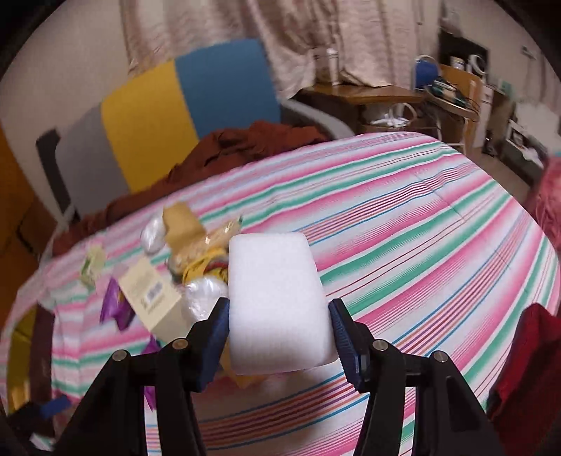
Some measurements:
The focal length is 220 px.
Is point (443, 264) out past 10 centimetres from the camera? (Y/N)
Y.
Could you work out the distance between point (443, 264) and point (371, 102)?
Approximately 78.0 centimetres.
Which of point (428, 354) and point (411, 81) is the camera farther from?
Point (411, 81).
